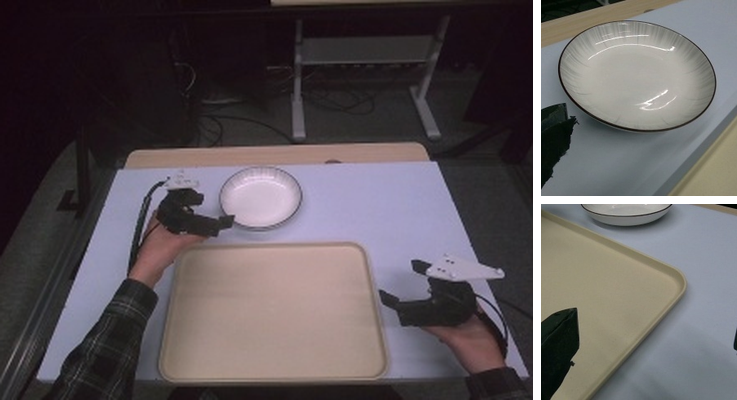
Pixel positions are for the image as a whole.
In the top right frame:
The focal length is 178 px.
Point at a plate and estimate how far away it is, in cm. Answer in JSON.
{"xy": [638, 73], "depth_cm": 24.4}
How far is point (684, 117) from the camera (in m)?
0.191
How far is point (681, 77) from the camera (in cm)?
24.3
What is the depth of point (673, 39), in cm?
26.0
